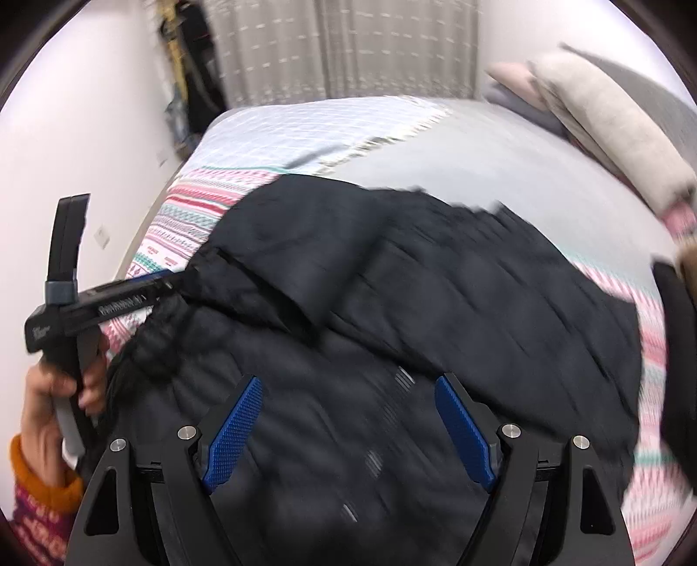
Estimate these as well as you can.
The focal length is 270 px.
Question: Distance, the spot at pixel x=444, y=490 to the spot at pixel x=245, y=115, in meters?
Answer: 1.271 m

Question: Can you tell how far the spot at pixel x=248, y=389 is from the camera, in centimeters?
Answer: 9.7 cm

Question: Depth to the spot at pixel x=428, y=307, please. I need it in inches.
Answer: 9.7 in

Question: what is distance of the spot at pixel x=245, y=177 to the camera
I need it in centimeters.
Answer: 47.5 cm

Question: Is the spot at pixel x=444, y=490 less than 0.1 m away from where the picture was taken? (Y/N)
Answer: N

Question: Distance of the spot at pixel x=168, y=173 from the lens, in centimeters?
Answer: 145.6 cm

